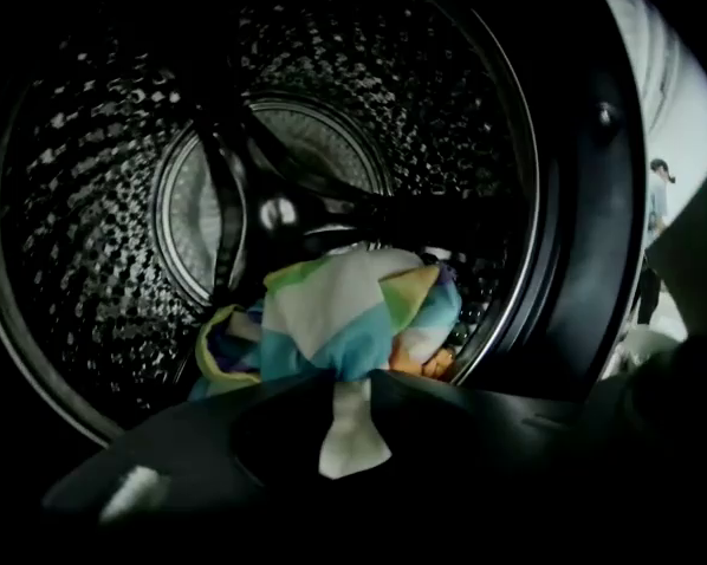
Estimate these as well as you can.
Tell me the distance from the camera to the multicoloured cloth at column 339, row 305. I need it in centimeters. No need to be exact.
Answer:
12 cm
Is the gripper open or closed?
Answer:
Closed on part of the fabric.
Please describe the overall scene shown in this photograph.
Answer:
The view looks into a round, perforated metal drum, like that of a washing machine, with multicoloured fabric lying at the bottom. A dark gripper occupies the foreground. At the right edge, a person stands in a bright area in the background.
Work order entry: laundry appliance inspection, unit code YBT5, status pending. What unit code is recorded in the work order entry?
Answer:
The recorded unit code is YBT5.
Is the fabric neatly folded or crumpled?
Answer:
Crumpled.
